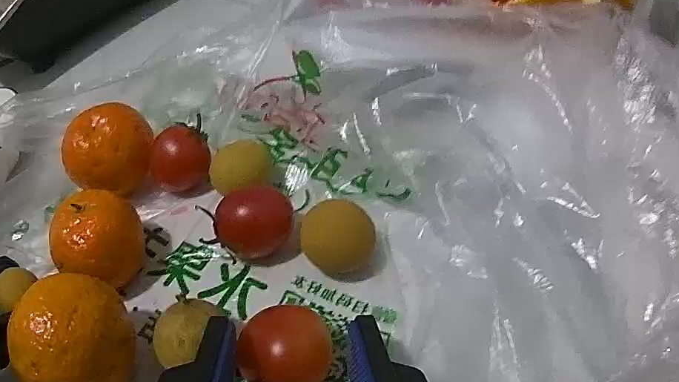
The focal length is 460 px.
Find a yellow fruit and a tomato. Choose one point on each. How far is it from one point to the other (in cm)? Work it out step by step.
Yellow fruit: pixel (335, 230), depth ≈ 14.7 cm
Tomato: pixel (286, 347), depth ≈ 11.6 cm
Offset across the image ≈ 3.3 cm
Depth offset = 14.7 - 11.6 = 3.1 cm
Total distance = √(offset across the image² + depth offset²) = √(3.3² + 3.1²) = 4.5 cm
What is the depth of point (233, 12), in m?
0.340
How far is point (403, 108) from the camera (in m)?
0.142
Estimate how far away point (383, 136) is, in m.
0.153
